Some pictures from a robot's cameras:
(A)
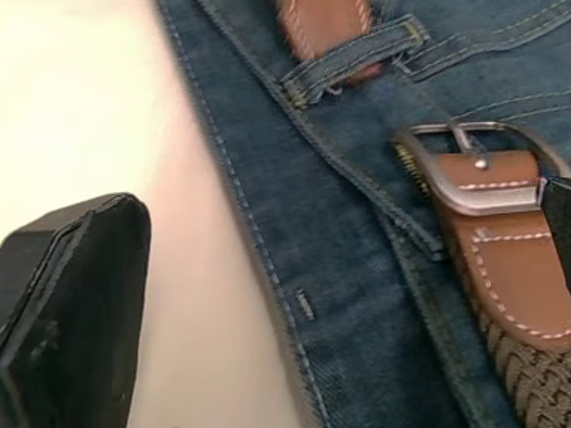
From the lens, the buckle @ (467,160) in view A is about six inches away.
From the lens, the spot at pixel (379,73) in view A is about seven inches away.
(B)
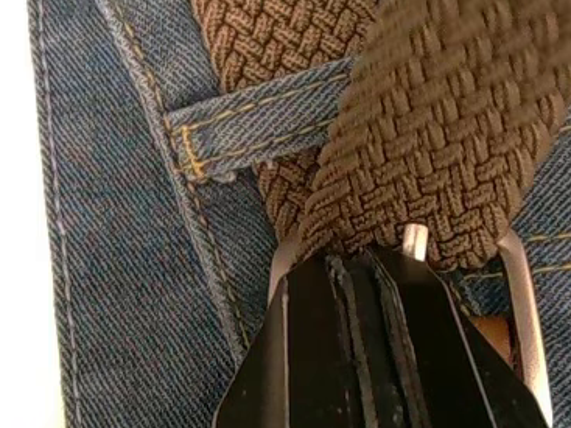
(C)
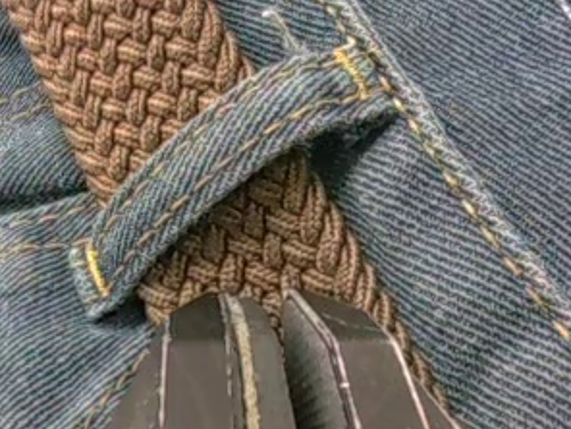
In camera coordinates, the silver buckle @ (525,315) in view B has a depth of four inches.
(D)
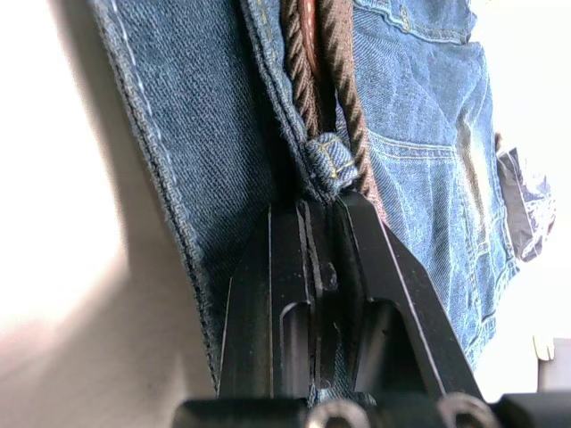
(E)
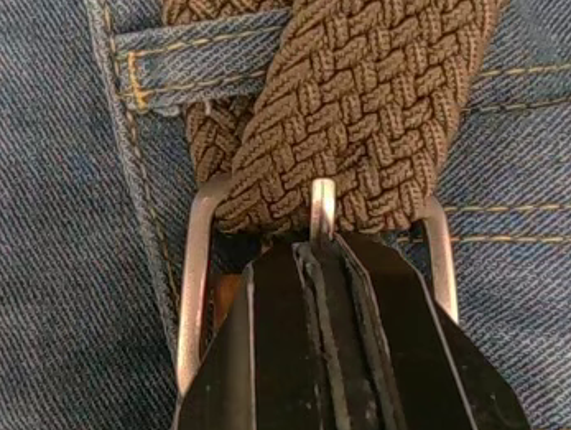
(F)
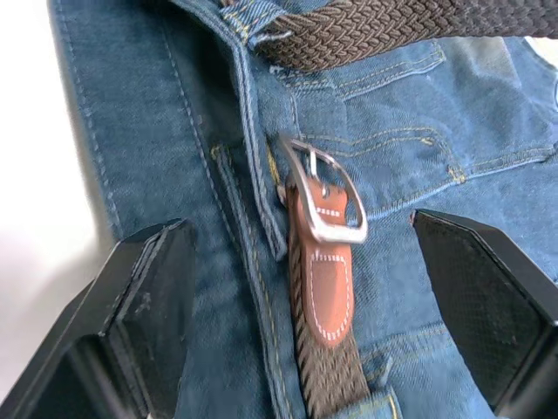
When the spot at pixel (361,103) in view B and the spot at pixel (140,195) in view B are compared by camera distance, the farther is the spot at pixel (140,195) in view B.
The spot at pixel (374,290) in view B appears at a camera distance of three inches.
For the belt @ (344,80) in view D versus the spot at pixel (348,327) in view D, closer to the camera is the spot at pixel (348,327) in view D.
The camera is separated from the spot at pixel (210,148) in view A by eight inches.
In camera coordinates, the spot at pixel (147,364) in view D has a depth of three inches.
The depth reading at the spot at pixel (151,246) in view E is four inches.
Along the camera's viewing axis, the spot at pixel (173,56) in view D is three inches out.
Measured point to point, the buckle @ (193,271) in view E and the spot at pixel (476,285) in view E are two inches apart.
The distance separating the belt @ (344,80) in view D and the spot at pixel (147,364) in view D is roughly three inches.
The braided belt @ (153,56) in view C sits four inches from the camera.
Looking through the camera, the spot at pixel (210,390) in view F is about four inches away.
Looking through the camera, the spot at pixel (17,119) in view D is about three inches away.
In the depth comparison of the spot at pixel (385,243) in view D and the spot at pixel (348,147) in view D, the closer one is the spot at pixel (385,243) in view D.
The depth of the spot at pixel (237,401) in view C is three inches.
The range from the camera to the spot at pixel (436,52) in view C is five inches.
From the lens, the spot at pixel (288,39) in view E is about four inches away.
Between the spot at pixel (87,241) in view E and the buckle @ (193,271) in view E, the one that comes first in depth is the buckle @ (193,271) in view E.
